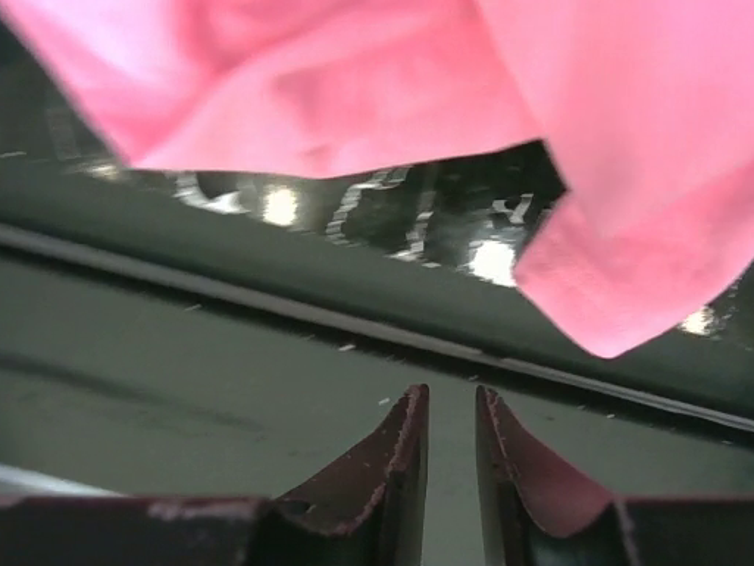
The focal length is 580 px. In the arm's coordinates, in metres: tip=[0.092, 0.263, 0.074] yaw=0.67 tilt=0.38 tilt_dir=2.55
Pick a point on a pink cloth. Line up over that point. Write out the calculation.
Pink cloth: pixel (595, 47)
Going straight down, the gripper lands at: (475, 285)
Error right in the picture ≈ 0.030 m
Error up in the picture ≈ 0.082 m
Picture right, in the arm's axes = (cos(yaw), sin(yaw)) = (cos(0.67), sin(0.67)) = (0.784, 0.621)
Picture up, in the arm's axes = (-sin(yaw), cos(yaw)) = (-0.621, 0.784)
Move = error right × picture right + error up × picture up = 0.030 × (0.784, 0.621) + 0.082 × (-0.621, 0.784) = (-0.027, 0.083) m
Goal = tip + move = (0.092, 0.263) + (-0.027, 0.083) = (0.065, 0.346) m
Distance to move = √((-0.027)² + 0.083²) = 0.087 m
Lined up to begin with (within 0.02 m)? 0.087 ≥ 0.02, so no
